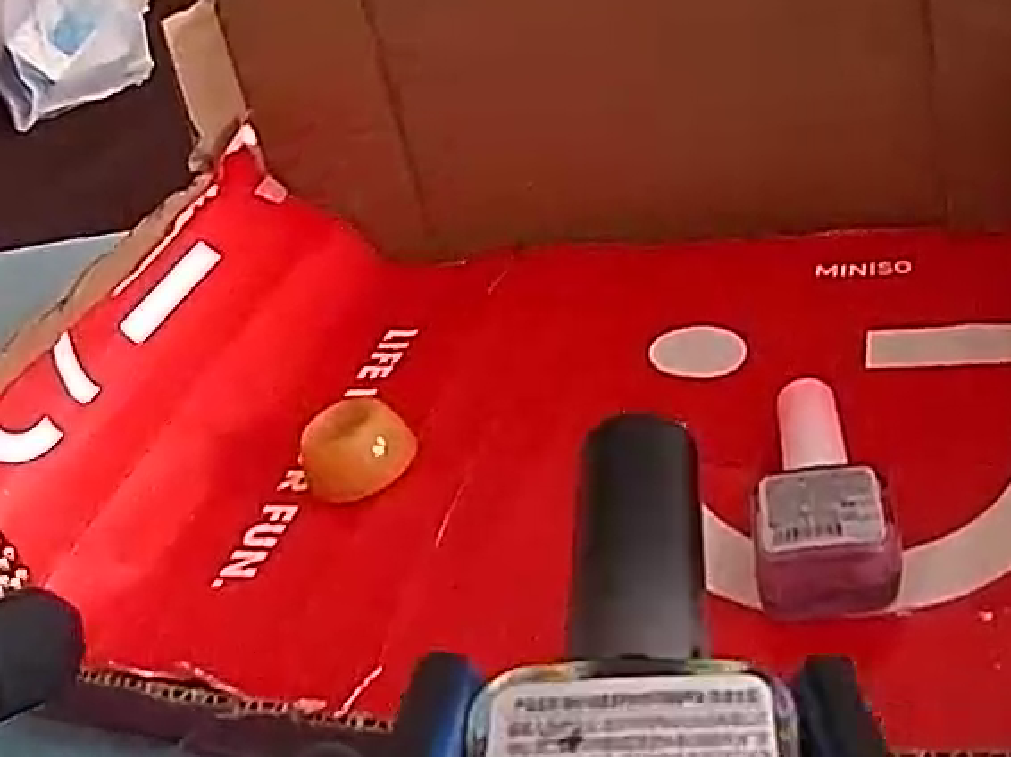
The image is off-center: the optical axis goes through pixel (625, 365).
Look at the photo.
Q: in camera coordinates (x right, y up, z forward), what is the position of the pink nail polish bottle? use centimeters.
A: [4.6, -3.4, 24.8]
